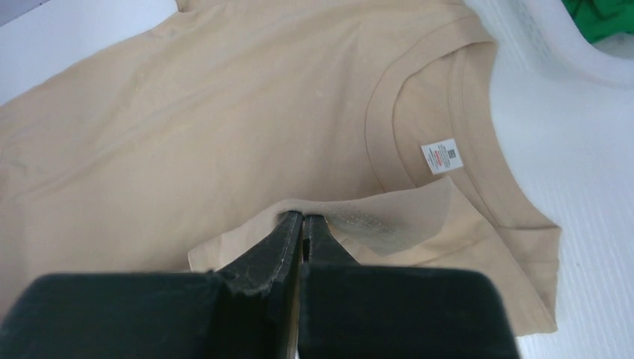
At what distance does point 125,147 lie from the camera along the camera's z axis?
364 millimetres

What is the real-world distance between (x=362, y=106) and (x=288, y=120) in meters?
0.072

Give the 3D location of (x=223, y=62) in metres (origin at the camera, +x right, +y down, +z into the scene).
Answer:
(-0.095, -0.121, 0.336)

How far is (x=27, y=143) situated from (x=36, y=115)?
38 millimetres

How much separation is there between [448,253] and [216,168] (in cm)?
23.0

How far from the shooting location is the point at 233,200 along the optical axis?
0.317 m

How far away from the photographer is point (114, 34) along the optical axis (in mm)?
388

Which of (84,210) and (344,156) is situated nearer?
(344,156)

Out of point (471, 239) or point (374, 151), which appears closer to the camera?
point (471, 239)

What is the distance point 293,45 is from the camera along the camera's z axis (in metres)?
0.314

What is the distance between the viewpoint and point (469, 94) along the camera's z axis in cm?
26.3

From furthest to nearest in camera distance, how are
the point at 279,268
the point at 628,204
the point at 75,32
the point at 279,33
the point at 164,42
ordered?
1. the point at 75,32
2. the point at 164,42
3. the point at 279,33
4. the point at 628,204
5. the point at 279,268

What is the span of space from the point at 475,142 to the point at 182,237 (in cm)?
29.1

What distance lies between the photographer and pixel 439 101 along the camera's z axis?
269 mm

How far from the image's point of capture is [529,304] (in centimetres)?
23.7

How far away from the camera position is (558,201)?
238mm

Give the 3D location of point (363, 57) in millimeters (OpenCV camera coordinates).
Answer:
(46, -109, 292)

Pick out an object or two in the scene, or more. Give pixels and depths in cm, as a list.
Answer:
- sleeve hem (389, 213): 16.7 cm
